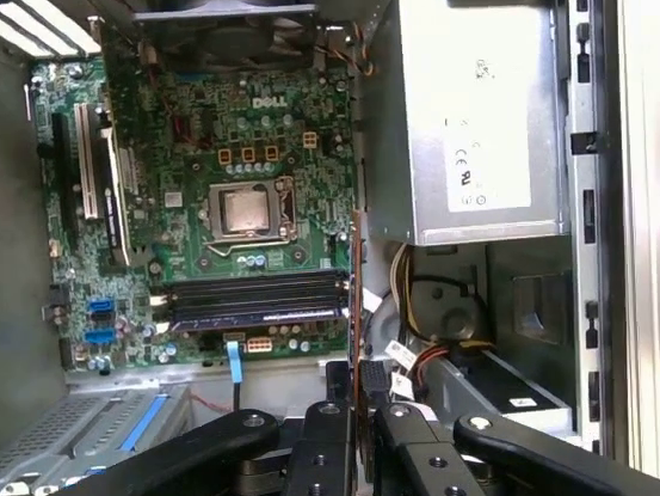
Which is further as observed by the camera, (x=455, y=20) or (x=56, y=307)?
(x=56, y=307)

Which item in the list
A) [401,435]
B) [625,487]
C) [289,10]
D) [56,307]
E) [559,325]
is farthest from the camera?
[56,307]

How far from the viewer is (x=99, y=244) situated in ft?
1.203

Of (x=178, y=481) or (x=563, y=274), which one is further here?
(x=563, y=274)

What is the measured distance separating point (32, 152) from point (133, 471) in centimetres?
34.8

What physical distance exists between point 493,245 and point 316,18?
9.32 inches

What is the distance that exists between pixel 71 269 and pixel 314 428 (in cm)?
32.7

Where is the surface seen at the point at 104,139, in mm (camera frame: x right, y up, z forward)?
(-145, 70, 298)

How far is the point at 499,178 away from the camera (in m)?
0.241

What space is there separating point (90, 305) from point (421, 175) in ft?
0.911

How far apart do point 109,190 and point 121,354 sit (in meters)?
0.145

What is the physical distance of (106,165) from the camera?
0.982ft

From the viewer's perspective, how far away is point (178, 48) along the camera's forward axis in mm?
269

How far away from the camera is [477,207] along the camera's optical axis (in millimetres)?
241

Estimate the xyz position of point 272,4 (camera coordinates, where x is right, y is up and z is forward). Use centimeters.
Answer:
(-2.8, 12.0, 23.1)

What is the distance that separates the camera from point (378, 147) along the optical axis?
0.321m

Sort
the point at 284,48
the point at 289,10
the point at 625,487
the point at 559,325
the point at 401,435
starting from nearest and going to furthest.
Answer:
the point at 625,487 → the point at 401,435 → the point at 289,10 → the point at 559,325 → the point at 284,48

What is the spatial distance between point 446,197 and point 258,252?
0.598ft

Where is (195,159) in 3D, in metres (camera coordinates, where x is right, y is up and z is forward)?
(-0.106, 0.070, 0.369)

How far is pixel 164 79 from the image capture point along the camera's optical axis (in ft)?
1.193

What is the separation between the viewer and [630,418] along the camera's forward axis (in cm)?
23.9

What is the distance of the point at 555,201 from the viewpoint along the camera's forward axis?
244 mm

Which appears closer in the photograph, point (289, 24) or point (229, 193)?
point (289, 24)
